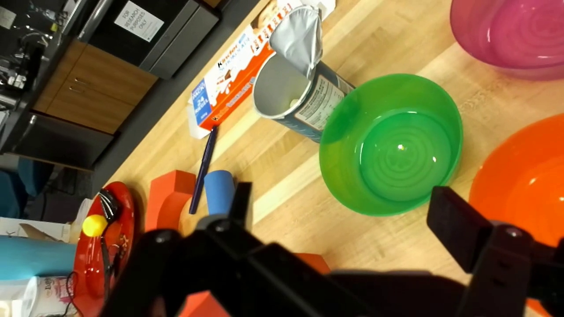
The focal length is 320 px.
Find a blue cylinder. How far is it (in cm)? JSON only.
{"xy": [219, 191], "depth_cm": 40.8}
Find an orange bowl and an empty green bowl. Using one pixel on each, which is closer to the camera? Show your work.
Orange bowl: at (525, 175), depth: about 22.5 cm
Empty green bowl: at (392, 149), depth: about 30.3 cm
Compare the depths: 22.5 < 30.3
Closer: orange bowl
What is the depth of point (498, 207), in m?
0.224
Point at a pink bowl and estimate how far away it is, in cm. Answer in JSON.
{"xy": [528, 35], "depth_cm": 25.4}
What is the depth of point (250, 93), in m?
0.477
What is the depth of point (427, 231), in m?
0.265
